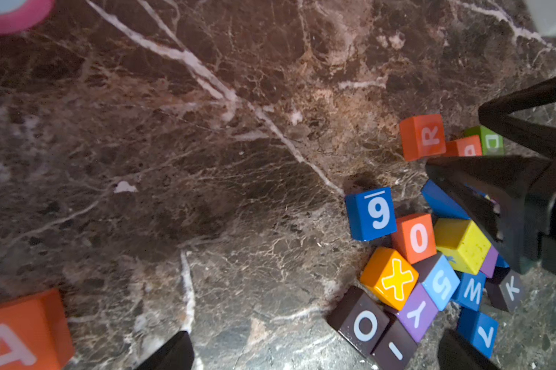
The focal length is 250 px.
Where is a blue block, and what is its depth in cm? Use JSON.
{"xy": [478, 328], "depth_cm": 20.8}
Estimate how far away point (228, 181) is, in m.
0.14
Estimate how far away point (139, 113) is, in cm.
12.8
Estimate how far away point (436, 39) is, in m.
0.22
